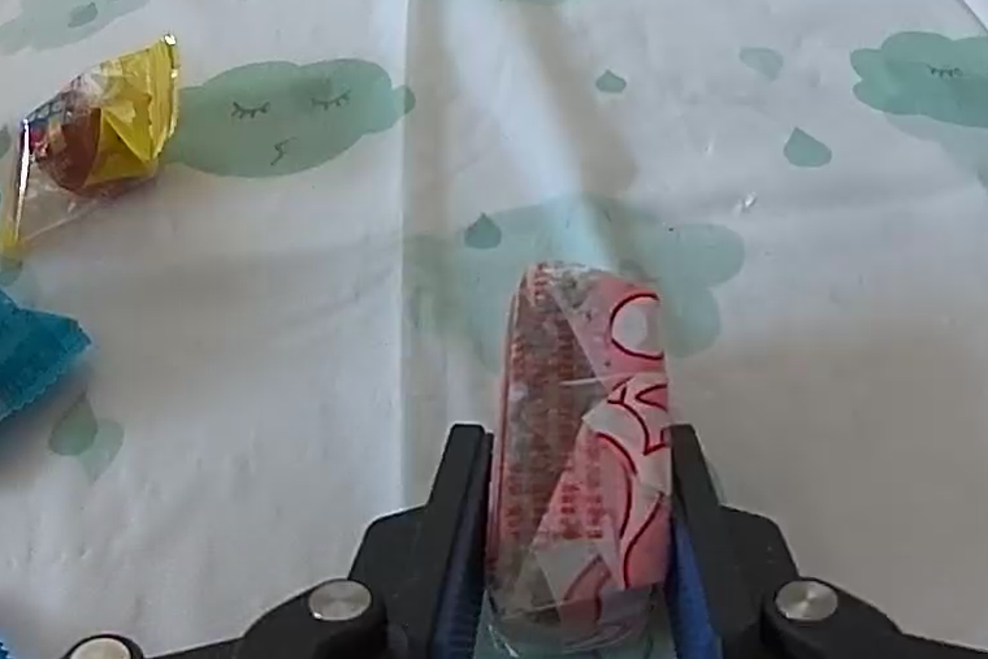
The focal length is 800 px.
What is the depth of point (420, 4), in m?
0.22
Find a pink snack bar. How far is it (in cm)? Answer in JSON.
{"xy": [583, 467], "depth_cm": 9.9}
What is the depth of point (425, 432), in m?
0.13
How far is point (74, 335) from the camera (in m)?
0.14
